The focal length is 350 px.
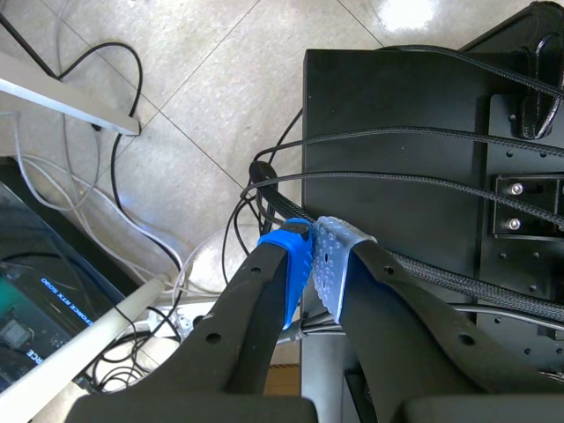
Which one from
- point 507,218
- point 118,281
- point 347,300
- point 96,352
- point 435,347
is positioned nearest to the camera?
point 435,347

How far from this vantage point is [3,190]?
0.719 meters

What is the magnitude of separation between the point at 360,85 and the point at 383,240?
141 millimetres

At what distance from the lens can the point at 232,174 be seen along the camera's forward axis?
0.801m

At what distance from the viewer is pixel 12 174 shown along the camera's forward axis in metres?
0.763

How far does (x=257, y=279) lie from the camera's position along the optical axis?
0.083 meters

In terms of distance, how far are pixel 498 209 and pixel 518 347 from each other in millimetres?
141

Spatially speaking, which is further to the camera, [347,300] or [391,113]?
[391,113]

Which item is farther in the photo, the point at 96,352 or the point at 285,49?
the point at 285,49

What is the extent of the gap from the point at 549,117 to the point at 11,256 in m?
0.935

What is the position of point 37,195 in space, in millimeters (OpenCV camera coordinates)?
(-554, -53, 769)

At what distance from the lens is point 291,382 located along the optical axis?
788mm

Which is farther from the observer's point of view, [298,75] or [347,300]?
[298,75]

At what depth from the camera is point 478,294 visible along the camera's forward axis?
0.918ft

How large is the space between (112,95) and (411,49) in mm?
703

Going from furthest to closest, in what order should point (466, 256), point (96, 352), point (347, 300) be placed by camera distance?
point (96, 352)
point (466, 256)
point (347, 300)

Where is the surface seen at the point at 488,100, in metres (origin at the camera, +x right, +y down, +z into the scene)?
(0.182, -0.105, 0.306)

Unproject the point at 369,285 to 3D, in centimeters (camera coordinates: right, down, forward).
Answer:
(2.1, 1.7, 8.7)

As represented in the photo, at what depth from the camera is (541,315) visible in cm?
26.0

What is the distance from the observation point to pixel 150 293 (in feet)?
2.314

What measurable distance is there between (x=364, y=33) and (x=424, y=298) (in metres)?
0.825

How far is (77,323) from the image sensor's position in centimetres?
62.9

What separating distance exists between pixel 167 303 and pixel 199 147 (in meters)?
0.370
